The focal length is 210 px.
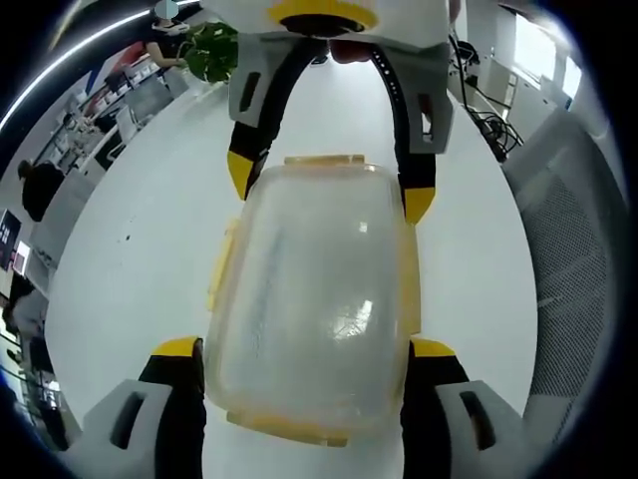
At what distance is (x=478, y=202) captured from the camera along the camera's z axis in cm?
19.6

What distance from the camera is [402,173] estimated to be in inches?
4.21

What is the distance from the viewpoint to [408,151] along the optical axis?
0.316 feet

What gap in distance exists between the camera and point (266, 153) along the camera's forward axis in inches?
5.19

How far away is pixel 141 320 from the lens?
19.0 cm

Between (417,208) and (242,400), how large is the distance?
0.169 metres

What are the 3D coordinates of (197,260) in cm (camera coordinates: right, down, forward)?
(-13.4, 2.1, 21.6)

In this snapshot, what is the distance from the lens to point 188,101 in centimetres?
62.6

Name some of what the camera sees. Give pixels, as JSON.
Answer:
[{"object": "clear plastic food container", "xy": [314, 299]}, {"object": "grey mesh chair", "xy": [578, 269]}, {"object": "white table", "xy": [130, 279]}, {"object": "green plant", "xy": [214, 50]}]

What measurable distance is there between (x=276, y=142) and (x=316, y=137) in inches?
2.46

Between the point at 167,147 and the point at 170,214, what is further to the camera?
the point at 167,147

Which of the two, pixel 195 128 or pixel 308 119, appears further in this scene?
pixel 195 128

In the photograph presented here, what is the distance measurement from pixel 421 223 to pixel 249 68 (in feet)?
0.649

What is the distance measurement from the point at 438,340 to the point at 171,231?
337mm

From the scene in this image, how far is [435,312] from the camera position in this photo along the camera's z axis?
0.153 meters

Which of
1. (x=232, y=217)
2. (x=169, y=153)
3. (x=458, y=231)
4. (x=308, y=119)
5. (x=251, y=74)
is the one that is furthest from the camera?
(x=169, y=153)

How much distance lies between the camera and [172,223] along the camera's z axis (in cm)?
25.7

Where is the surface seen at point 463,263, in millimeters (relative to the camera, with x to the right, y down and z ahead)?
(144, 21, 167)
